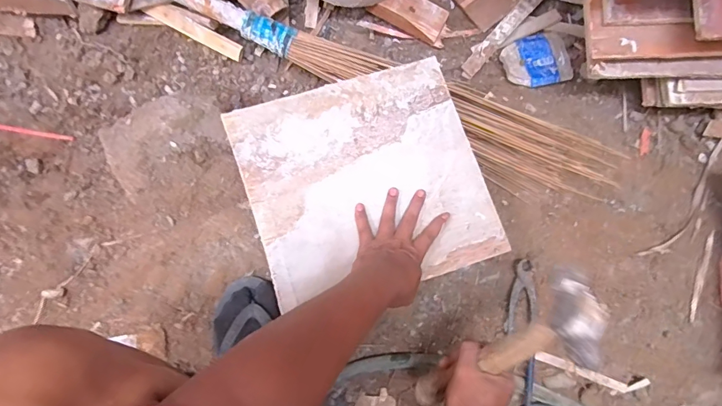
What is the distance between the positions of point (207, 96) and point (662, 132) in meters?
0.80

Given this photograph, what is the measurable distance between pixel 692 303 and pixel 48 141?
1109 millimetres

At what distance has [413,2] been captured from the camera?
756mm

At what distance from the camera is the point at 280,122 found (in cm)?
62.2

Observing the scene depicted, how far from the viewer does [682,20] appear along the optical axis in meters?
0.58

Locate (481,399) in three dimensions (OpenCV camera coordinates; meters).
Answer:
(0.132, 0.215, 0.477)

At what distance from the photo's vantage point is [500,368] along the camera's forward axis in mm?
484

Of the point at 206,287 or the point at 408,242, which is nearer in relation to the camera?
the point at 408,242

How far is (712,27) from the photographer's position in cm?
52.7

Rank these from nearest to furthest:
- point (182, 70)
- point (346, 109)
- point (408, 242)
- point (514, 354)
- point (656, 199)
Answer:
point (514, 354) → point (408, 242) → point (346, 109) → point (656, 199) → point (182, 70)

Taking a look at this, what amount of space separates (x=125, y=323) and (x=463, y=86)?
2.300ft

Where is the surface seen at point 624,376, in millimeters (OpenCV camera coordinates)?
(432, 283, 700)

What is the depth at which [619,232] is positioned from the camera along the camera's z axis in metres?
0.69

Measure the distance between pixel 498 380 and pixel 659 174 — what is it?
479 mm

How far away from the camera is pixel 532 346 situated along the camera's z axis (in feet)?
1.49

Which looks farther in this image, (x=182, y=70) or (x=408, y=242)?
(x=182, y=70)

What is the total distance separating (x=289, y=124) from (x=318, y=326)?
1.128 feet

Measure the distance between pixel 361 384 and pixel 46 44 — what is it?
0.83 metres

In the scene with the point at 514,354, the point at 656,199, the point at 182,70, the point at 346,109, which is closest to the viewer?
the point at 514,354

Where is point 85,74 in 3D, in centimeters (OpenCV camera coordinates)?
(-49.9, -23.4, 80.6)

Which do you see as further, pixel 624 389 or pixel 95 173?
pixel 95 173

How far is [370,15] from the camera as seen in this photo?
782 millimetres

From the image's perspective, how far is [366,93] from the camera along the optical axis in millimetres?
636
